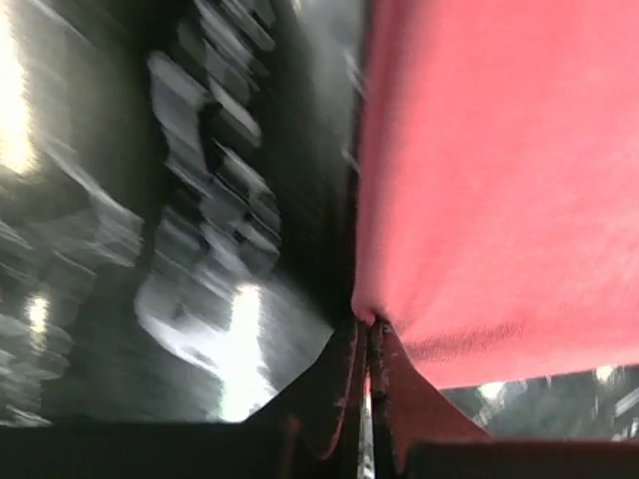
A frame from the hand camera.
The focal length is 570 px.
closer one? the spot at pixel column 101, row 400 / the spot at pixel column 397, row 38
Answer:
The spot at pixel column 397, row 38.
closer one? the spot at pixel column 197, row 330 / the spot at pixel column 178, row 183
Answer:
The spot at pixel column 178, row 183.
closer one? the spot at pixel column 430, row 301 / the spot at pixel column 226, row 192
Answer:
The spot at pixel column 226, row 192.
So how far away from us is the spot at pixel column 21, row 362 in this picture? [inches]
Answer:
5.1 inches.
